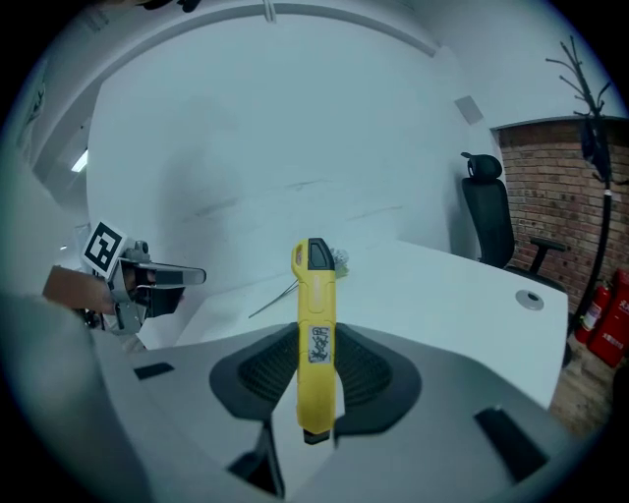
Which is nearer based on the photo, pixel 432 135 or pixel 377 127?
pixel 377 127

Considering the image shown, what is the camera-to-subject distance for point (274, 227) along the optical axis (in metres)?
0.49

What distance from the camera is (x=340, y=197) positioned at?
52.1 cm

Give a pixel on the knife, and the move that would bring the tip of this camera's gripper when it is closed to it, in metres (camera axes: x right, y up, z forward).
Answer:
[315,328], offset (0.007, -0.004, -0.005)

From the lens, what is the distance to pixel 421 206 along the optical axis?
62.9cm

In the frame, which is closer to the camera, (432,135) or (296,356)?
(296,356)

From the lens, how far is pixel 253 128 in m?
0.40

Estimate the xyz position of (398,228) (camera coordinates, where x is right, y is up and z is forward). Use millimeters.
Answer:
(370, 101, 615)

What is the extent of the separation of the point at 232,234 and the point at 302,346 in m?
0.47

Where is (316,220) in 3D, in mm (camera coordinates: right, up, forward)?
(3, 107, 518)

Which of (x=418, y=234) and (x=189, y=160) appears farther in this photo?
(x=418, y=234)

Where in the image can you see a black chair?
[486,211]

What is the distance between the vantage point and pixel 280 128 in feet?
1.37

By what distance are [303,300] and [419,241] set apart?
2.548 ft

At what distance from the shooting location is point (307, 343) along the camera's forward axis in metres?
0.10

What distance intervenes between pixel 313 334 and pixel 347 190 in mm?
523

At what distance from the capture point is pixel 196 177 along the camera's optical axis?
38.6cm

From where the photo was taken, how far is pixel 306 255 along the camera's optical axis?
0.381 feet

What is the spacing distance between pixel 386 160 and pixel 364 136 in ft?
0.46
